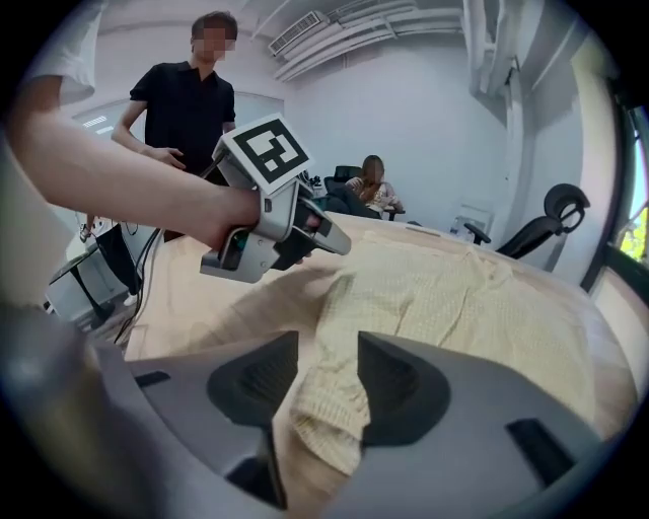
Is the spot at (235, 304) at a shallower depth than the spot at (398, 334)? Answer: No
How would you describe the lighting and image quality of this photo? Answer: The room is brightly lit, but the wide-angle picture is a bit soft, with dark, curved edges.
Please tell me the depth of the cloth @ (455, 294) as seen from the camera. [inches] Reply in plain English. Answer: About 7.3 inches.
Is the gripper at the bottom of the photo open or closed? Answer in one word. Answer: Open
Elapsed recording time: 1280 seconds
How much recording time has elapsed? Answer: The elapsed recording time is 1280 seconds.
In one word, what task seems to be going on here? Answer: Folding
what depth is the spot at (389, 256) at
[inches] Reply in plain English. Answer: I'd say 11.6 inches.
